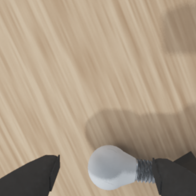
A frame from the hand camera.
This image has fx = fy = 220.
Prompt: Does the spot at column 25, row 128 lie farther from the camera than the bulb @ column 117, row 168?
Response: yes

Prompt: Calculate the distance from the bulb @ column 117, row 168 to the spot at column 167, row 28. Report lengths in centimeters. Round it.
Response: 9

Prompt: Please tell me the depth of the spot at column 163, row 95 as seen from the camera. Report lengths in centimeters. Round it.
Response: 14

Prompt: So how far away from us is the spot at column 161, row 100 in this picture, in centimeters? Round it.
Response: 14

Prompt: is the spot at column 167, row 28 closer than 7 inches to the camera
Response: yes

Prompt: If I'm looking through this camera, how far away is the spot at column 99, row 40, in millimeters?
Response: 136

